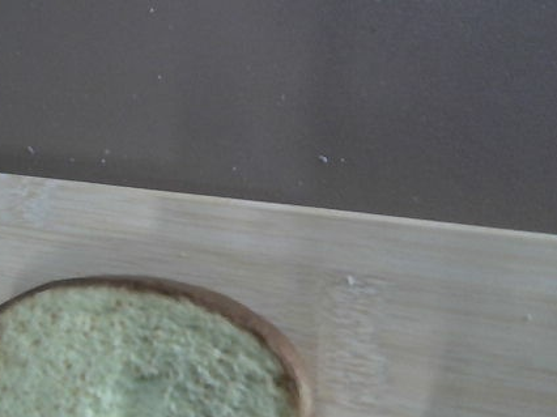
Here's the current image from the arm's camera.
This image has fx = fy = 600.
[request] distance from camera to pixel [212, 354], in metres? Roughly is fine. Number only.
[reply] 0.17
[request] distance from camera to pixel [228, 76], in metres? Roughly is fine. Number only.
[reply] 0.21
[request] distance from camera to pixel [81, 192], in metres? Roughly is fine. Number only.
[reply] 0.20
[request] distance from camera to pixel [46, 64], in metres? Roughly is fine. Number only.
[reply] 0.22
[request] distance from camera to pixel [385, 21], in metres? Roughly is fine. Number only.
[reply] 0.19
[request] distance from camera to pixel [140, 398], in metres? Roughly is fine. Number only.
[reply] 0.17
